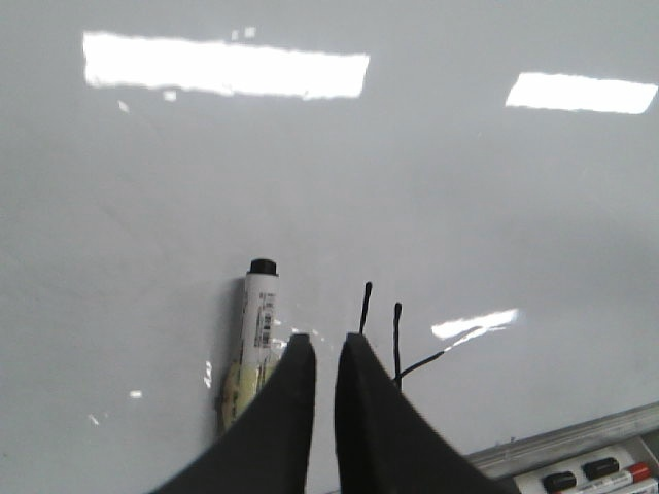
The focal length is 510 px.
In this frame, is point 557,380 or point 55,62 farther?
point 557,380

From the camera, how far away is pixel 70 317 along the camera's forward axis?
0.229m

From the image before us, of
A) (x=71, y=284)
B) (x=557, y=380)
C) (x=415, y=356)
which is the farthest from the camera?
(x=557, y=380)

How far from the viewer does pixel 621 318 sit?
0.394 meters

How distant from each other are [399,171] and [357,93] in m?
0.053

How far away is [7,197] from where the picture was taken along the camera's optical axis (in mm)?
222

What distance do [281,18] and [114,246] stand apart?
0.501ft

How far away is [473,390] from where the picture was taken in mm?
325

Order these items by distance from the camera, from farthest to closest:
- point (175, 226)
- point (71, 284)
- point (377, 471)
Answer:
point (175, 226)
point (71, 284)
point (377, 471)

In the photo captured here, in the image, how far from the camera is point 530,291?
354mm

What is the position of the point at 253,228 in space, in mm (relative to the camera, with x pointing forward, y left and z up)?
(269, 40, -1)

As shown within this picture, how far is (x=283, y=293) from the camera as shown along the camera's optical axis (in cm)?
27.4

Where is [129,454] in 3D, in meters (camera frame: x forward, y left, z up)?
(0.235, 0.092, -0.105)

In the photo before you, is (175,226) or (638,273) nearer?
(175,226)

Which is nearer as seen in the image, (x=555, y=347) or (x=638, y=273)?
(x=555, y=347)

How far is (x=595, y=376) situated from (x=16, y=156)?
39.0cm

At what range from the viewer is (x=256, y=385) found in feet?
0.801

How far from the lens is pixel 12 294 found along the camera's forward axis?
220mm

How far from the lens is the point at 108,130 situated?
0.242 meters

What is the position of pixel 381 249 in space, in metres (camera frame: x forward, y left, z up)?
(0.304, -0.031, -0.014)

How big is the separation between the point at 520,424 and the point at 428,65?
243 millimetres

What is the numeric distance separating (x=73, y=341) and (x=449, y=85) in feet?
0.863

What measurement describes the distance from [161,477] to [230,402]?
0.149 ft
